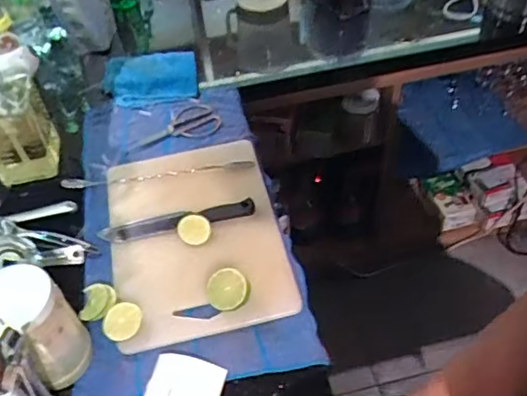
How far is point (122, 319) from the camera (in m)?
0.717
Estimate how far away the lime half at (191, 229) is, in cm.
82.4
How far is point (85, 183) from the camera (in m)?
0.912
